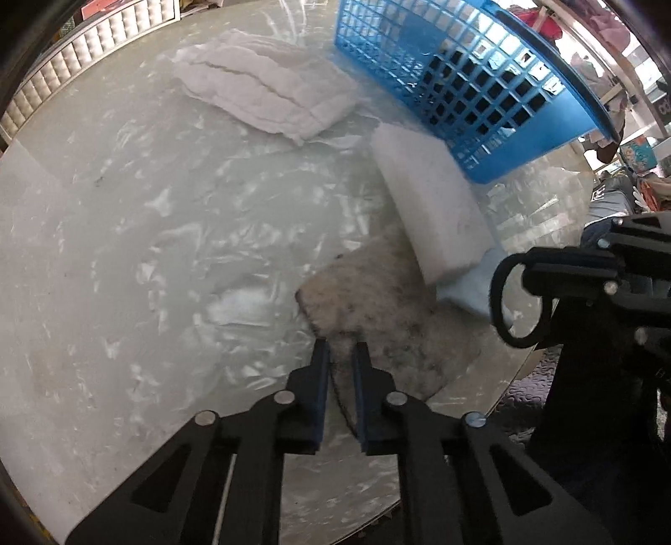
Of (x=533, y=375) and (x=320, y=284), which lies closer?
(x=320, y=284)

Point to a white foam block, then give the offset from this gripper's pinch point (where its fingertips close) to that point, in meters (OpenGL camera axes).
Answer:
(432, 209), offset (0.045, 0.068, 0.018)

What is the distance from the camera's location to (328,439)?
111 millimetres

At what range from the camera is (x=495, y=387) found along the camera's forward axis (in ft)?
0.464

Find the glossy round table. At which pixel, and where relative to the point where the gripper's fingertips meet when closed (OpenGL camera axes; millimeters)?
(125,251), offset (-114, 50, 27)

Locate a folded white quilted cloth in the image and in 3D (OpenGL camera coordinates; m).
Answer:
(268,97), at (-0.044, 0.117, -0.131)

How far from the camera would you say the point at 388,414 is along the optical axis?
73 mm

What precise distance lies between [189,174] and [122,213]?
0.156ft

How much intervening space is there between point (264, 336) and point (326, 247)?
0.177 ft

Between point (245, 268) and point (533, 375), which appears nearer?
point (245, 268)

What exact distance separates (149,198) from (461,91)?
0.651ft

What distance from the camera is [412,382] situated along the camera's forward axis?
4.96 inches

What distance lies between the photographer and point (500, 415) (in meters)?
0.330

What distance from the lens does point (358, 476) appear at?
0.360ft

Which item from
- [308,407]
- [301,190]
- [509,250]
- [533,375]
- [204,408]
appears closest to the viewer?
[308,407]

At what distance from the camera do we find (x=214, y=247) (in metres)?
0.118

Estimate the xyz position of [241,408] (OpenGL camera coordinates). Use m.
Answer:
(-0.045, -0.061, -0.105)

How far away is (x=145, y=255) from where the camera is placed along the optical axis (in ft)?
0.351

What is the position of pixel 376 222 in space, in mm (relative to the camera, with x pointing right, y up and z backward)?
(22, 32, -142)

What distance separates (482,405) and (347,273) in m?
0.125
